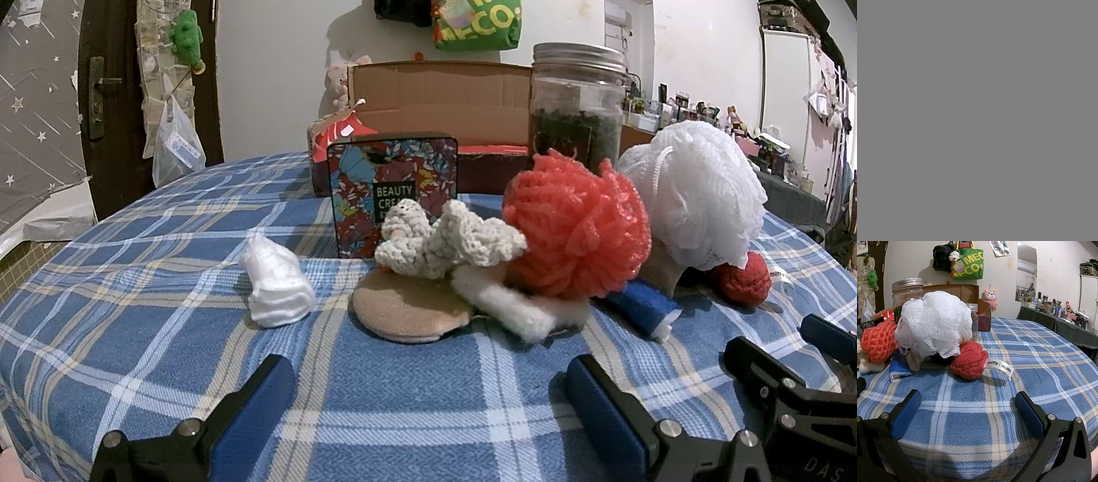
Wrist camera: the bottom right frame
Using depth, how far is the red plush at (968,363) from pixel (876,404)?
11.2 cm
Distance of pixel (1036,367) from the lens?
16.4 cm
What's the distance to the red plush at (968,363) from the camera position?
12.0 cm
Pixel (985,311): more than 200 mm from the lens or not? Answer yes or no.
yes
